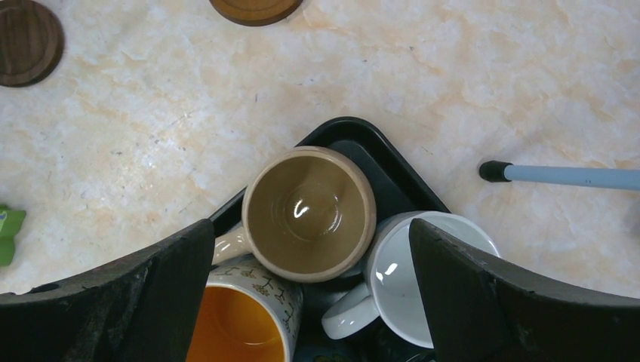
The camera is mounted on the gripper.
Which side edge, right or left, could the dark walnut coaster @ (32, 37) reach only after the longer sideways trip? right
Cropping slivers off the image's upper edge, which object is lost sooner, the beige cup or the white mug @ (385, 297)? the beige cup
